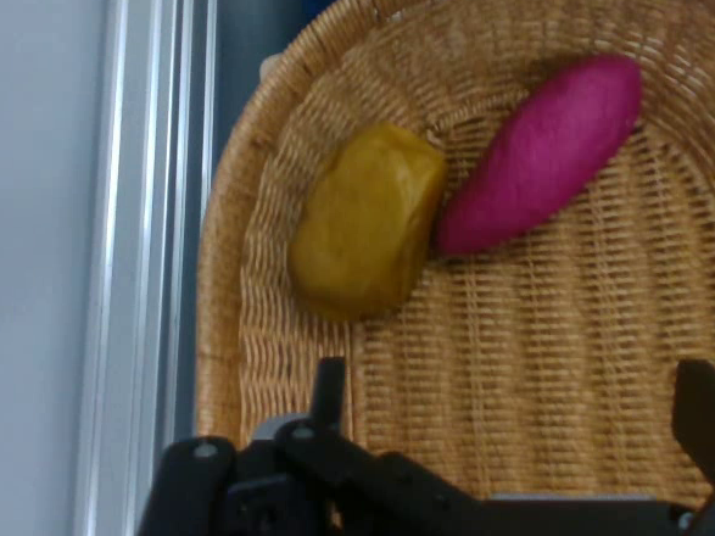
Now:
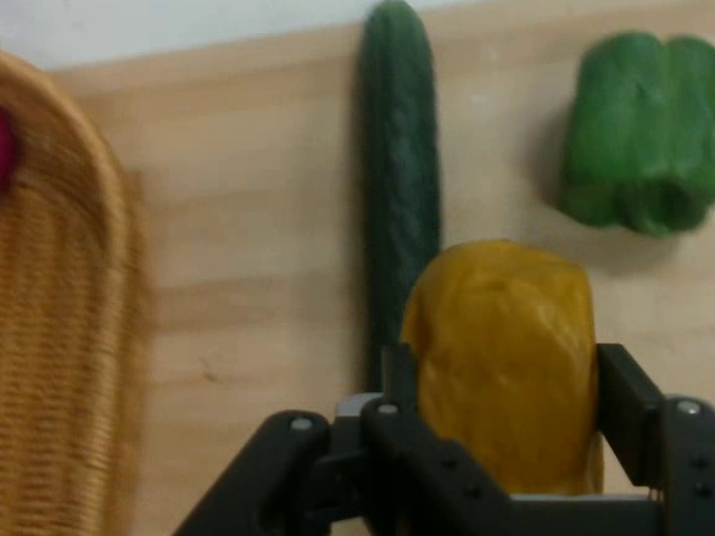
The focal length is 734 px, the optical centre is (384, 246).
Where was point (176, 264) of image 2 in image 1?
out of view
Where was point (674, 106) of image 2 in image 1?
out of view
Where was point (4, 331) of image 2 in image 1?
[597, 273]
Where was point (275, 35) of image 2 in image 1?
out of view
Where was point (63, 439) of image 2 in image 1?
hidden
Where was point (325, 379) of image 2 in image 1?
out of view
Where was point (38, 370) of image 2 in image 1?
[655, 313]
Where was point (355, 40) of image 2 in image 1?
out of view
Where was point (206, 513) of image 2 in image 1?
on the gripper
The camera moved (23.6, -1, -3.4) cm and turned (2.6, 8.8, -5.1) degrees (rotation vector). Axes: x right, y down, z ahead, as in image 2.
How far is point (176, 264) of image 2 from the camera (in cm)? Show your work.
Same point in image 1: out of view, so can't triangulate
Estimated depth ≈ 38.0 cm
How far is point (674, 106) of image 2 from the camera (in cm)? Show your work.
Same point in image 1: out of view, so can't triangulate
Estimated depth ≈ 29.6 cm
